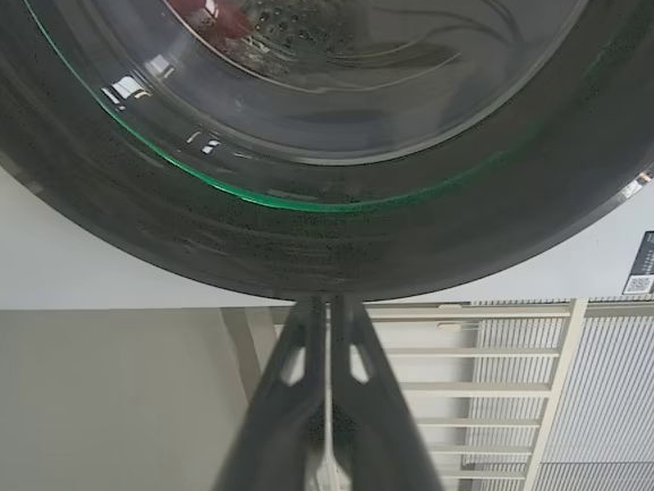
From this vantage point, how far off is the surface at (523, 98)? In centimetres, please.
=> I'd say 33.9 centimetres.
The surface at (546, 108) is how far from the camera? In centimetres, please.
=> 33.2 centimetres, roughly.
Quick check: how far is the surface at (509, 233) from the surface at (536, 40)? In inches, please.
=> Somewhere around 4.7 inches.
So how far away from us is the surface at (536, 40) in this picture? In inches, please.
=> Roughly 12.8 inches from the viewpoint.
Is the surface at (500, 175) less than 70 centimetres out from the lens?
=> yes
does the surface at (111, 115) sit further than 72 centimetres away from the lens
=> no
